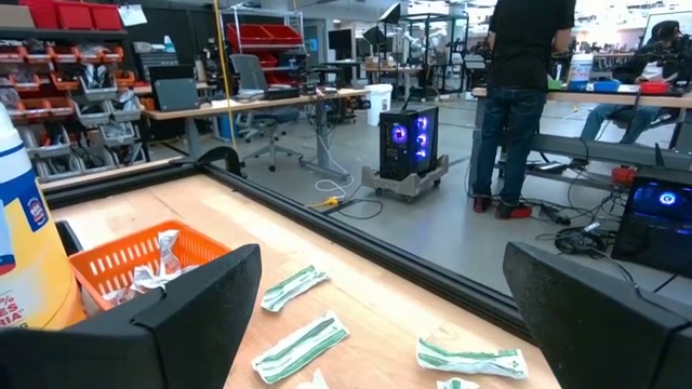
Prompt: Of the narrow pale wrapped strips at pixel 297,345 and the surface at 357,48, which has the smaller depth? Tell me briefly.
Response: Should be the narrow pale wrapped strips at pixel 297,345.

Prompt: How far does the surface at 481,157 lie from the point of view of this shot? Answer in a sentence.
Response: That's 83.8 in.

Prompt: Please compute the straight-line distance between the narrow pale wrapped strips at pixel 297,345 and the surface at 156,294. Answer in a sentence.
Response: They're about 10.6 in apart.

Prompt: depth check: the surface at 516,345 beyond the surface at 156,294?
Response: Yes

